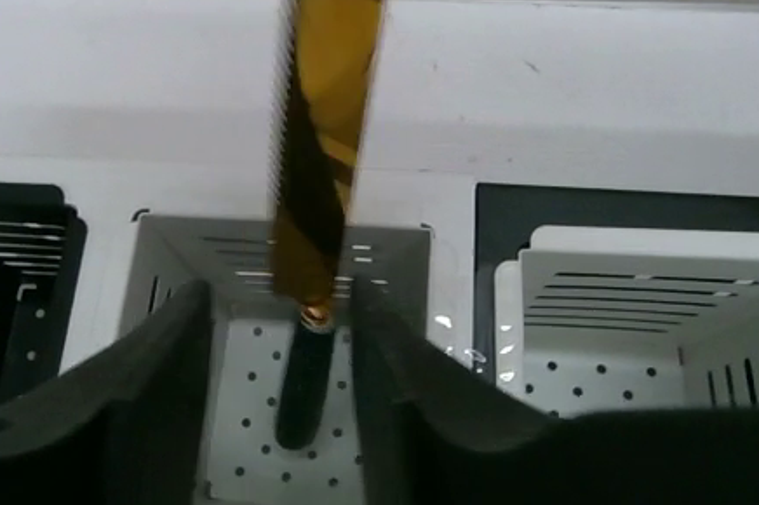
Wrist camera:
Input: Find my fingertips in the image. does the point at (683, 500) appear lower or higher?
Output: lower
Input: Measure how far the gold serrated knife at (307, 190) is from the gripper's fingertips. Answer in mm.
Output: 46
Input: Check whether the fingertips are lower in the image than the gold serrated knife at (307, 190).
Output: yes
